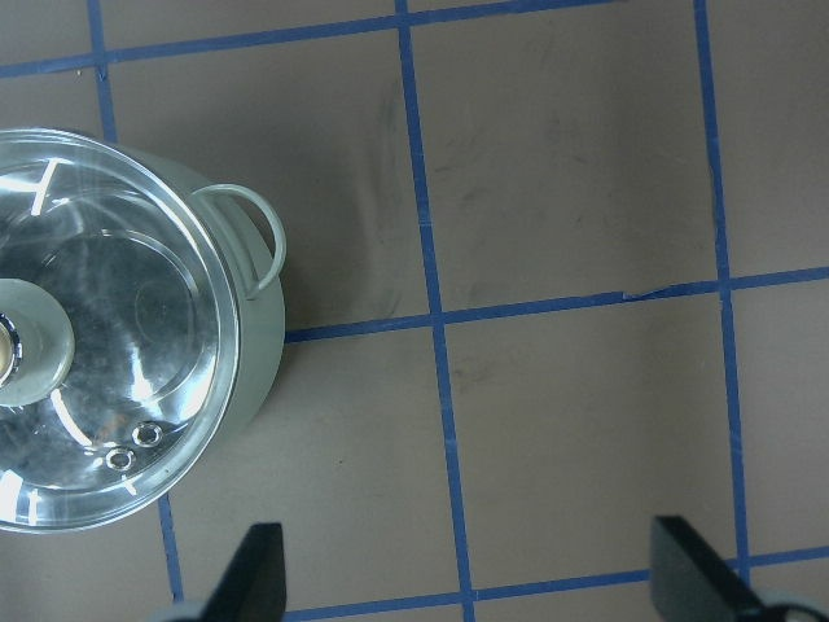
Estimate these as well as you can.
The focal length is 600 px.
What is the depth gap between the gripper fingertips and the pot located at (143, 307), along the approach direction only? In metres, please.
0.246 m more.
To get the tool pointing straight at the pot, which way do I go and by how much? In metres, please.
0.197 m left and 0.038 m up should do it.
